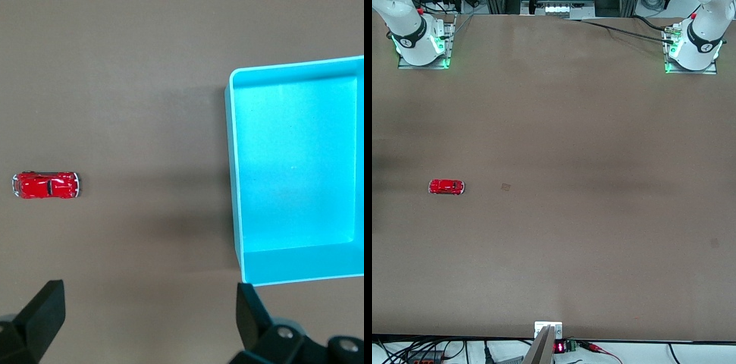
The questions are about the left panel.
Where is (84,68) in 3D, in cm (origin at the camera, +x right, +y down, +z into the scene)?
(-16.2, -18.9, 48.1)

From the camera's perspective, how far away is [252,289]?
0.14 m

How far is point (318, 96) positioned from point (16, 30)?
1.677 feet

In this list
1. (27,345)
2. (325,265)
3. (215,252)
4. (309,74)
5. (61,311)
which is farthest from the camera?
(215,252)

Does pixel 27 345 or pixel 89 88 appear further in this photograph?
pixel 89 88

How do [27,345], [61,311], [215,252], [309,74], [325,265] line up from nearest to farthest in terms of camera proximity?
[27,345] → [61,311] → [309,74] → [325,265] → [215,252]

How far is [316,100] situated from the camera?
0.50 metres

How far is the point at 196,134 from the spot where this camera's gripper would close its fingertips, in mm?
373

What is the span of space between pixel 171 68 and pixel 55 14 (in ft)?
0.68

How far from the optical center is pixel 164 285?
553 millimetres

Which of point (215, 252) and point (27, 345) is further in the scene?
point (215, 252)

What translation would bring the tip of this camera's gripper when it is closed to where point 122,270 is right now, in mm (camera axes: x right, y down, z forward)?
(-96, 105, 383)

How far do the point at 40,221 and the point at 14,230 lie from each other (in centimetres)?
5.0

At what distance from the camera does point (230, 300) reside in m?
0.56

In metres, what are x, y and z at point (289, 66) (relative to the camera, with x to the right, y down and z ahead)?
(0.142, -0.154, 0.393)

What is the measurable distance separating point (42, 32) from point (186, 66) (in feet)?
0.80

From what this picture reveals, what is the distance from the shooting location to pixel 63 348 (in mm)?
572

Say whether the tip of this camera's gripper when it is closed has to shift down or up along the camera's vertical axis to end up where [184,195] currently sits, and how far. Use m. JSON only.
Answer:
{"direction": "up", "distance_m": 0.037}

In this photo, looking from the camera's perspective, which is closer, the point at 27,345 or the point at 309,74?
the point at 27,345

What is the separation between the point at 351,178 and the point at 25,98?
22.95 inches

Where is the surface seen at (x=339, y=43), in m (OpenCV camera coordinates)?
(0.257, -0.226, 0.485)

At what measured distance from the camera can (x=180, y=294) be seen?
0.56 m

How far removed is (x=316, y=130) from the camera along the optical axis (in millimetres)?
509

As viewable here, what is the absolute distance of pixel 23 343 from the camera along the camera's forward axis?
0.10 meters

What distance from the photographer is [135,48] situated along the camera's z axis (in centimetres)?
47.8

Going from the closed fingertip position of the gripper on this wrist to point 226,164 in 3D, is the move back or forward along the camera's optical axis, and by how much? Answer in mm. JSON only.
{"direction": "forward", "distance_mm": 353}

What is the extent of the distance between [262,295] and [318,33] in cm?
46.9
